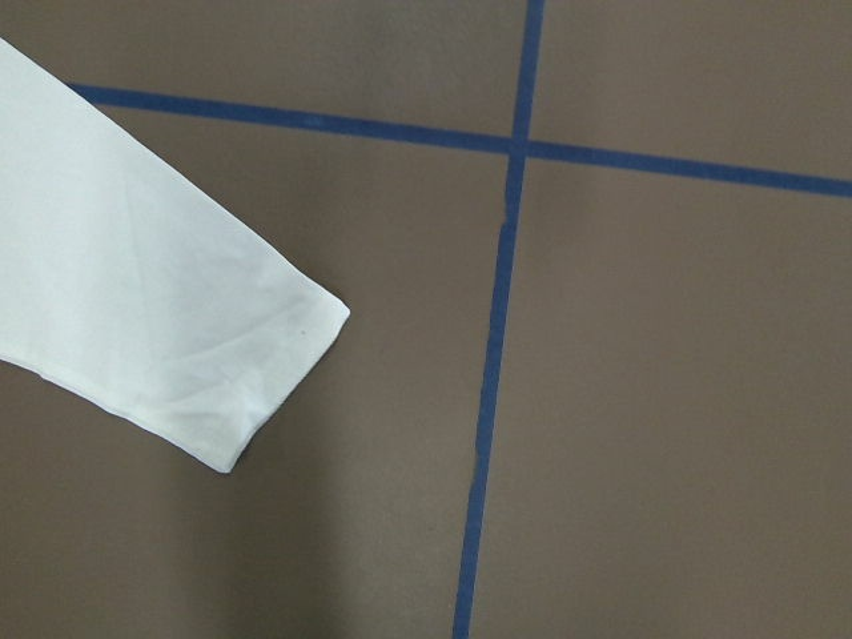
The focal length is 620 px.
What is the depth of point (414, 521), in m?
0.37
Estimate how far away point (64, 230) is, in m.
0.35
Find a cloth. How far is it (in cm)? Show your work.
Pixel: (147, 302)
Edge pixels: (29, 368), (179, 174)
Apparent span = sqrt((179 - 29)^2 + (368 - 174)^2) = 245 px
Physical span: about 14.3 cm
Distance from the camera = focal length * physical span / apparent span = 620 * 14.3 / 245 = 36.2 cm
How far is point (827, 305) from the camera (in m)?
0.38
